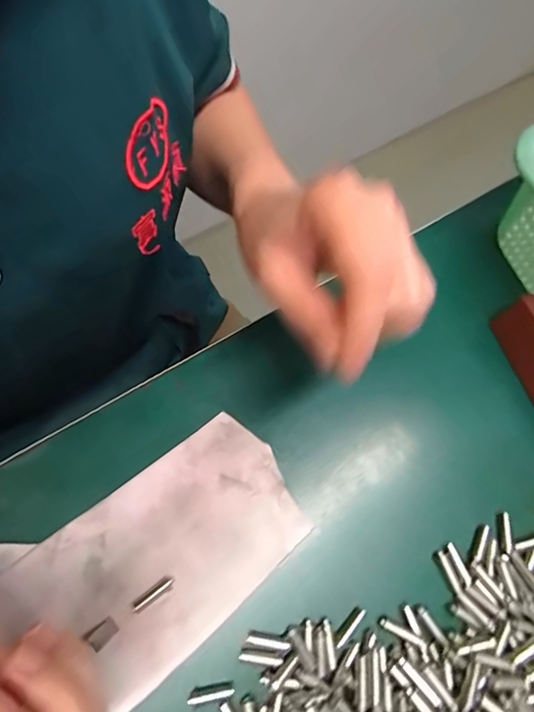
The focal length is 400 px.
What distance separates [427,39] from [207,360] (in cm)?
58.8

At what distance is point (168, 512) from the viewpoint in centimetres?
22.2

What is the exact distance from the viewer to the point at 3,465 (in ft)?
0.75

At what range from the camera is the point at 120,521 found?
8.61 inches

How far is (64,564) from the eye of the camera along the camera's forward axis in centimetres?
20.8

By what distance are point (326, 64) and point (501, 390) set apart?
0.71 meters

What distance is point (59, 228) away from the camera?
6.50 inches

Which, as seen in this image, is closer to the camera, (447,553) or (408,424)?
(447,553)

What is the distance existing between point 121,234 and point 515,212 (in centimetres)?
25.1

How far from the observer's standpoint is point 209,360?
254mm

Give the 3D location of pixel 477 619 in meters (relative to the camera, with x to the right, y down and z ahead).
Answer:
(0.109, 0.136, 0.208)

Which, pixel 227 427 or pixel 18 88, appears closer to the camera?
pixel 18 88

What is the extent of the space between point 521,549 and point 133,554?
0.705 feet

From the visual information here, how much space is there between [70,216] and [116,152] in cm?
3.3

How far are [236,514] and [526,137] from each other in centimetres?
27.8

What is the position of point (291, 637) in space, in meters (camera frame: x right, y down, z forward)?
(0.012, 0.140, 0.201)

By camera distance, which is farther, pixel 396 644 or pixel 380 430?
pixel 380 430

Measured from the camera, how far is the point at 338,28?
2.166 feet

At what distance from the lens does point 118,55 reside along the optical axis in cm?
15.8

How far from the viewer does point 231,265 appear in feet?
1.67

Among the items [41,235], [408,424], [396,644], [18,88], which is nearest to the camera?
[18,88]

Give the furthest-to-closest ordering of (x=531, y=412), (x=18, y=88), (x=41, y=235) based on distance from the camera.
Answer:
(x=531, y=412), (x=41, y=235), (x=18, y=88)

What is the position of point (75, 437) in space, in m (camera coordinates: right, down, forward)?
(-0.115, 0.049, 0.242)
